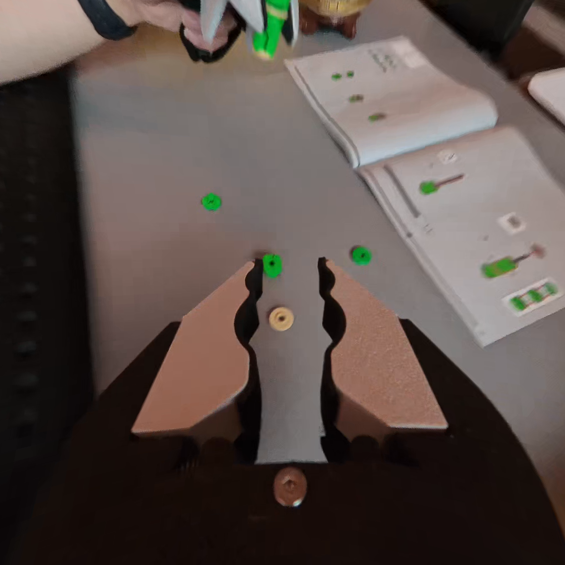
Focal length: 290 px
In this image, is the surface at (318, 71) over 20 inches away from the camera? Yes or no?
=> No
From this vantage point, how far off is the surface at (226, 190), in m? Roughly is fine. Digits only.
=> 0.27
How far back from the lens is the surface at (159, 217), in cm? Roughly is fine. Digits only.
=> 26
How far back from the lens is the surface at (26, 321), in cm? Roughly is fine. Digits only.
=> 19
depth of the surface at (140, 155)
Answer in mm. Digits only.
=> 292
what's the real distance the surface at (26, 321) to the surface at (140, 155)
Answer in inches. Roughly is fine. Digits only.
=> 7
